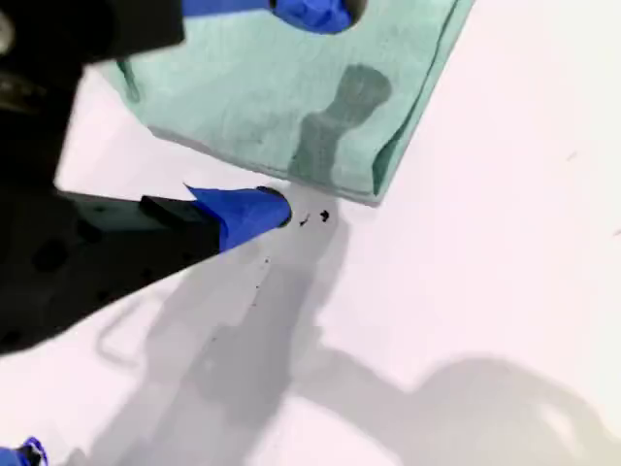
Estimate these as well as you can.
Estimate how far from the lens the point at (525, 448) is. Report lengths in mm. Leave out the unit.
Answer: 97
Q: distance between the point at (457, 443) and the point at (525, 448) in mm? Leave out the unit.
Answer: 15
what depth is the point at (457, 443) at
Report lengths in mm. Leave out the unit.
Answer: 103
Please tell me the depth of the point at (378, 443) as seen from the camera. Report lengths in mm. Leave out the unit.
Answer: 110
